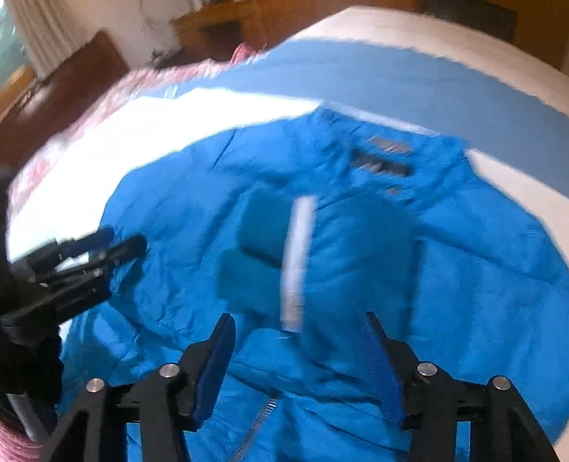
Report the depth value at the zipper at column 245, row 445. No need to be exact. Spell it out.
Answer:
Six inches.
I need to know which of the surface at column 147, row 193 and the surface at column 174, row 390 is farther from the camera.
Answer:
The surface at column 147, row 193.
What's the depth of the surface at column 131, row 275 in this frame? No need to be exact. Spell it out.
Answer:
Eight inches.
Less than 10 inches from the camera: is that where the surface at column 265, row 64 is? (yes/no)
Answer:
No.
